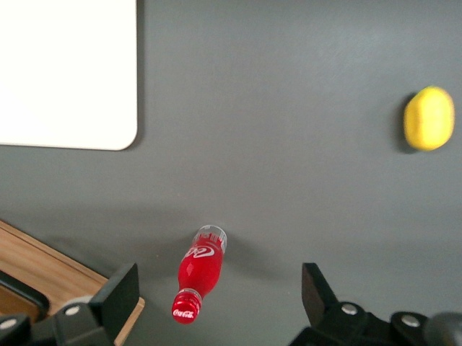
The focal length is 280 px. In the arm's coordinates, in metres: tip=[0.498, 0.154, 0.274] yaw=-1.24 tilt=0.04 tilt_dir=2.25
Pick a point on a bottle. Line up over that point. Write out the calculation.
Bottle: at (198, 272)
Going straight down, the gripper lands at: (235, 181)
Gap right in the picture ≈ -0.039 m
Gap up in the picture ≈ -0.082 m
Picture right, in the arm's axes = (cos(yaw), sin(yaw)) = (cos(-1.24), sin(-1.24)) = (0.325, -0.946)
Picture up, in the arm's axes = (-sin(yaw), cos(yaw)) = (0.946, 0.325)
Move = gap right × picture right + gap up × picture up = -0.039 × (0.325, -0.946) + (-0.082) × (0.946, 0.325) = (-0.090, 0.010) m
Goal = tip + move = (0.498, 0.154) + (-0.090, 0.010) = (0.408, 0.164) m
Distance to move = √((-0.090)² + 0.010²) = 0.091 m
Already lined up (within 0.02 m)? 0.091 ≥ 0.02, so no
